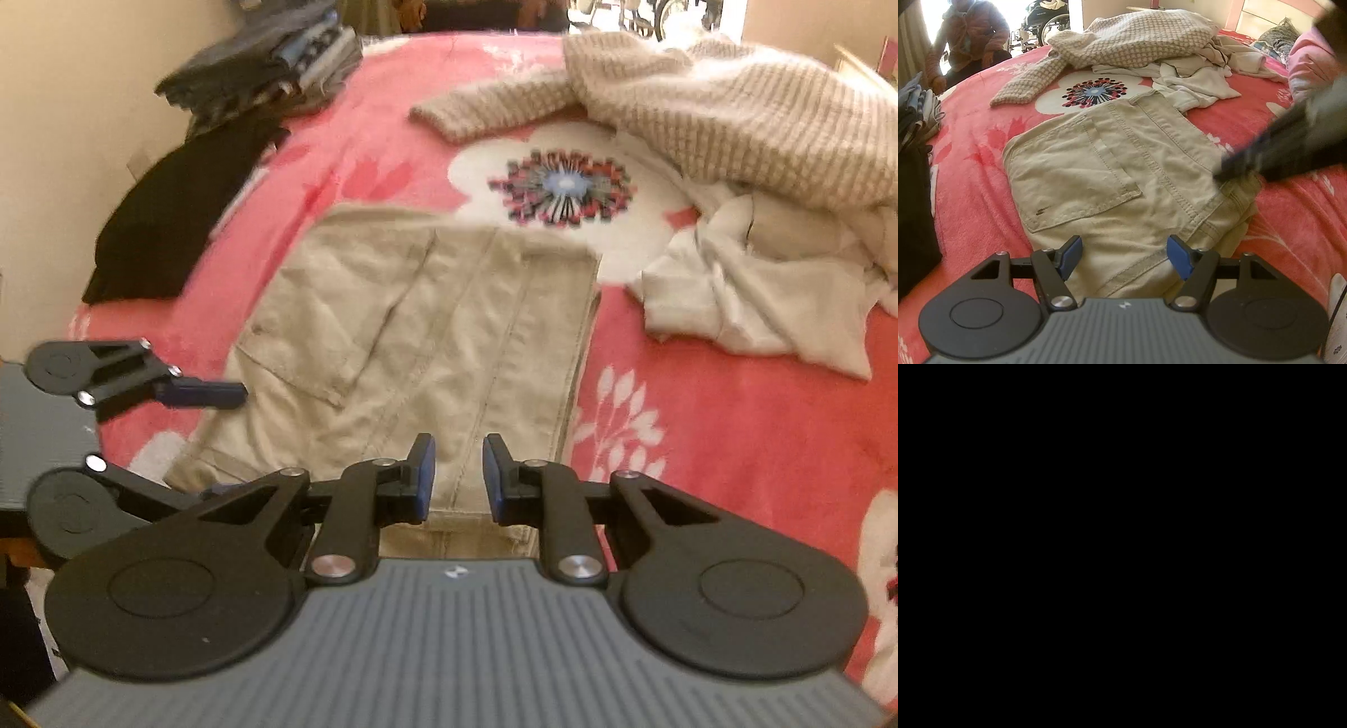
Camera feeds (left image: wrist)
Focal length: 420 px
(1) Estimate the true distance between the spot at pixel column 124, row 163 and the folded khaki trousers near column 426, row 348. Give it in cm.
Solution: Approximately 139.8 cm.
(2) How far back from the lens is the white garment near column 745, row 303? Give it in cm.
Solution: Looks like 25.2 cm.
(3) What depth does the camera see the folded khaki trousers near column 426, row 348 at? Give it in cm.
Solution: Around 24.3 cm.
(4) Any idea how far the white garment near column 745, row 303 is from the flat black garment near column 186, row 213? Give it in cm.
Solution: Around 53.3 cm.
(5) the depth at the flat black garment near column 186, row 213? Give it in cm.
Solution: Maybe 37.2 cm.
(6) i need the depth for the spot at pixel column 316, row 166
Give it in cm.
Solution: It's about 43.2 cm away.
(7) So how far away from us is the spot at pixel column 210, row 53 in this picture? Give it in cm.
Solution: Somewhere near 43.3 cm.
